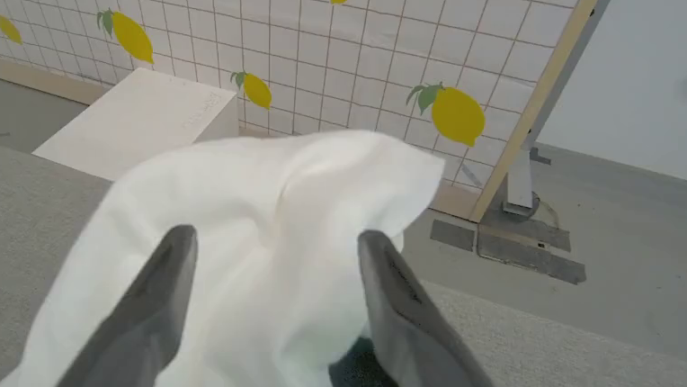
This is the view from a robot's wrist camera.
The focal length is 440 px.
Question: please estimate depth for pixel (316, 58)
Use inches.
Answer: ~26.8 in

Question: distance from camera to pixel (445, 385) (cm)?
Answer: ~7.5 cm

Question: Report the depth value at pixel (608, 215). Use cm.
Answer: ~85.5 cm

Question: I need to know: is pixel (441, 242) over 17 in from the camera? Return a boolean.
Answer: True

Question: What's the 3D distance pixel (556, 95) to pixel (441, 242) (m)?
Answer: ~0.297 m

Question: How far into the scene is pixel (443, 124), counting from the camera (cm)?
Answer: ~69.5 cm

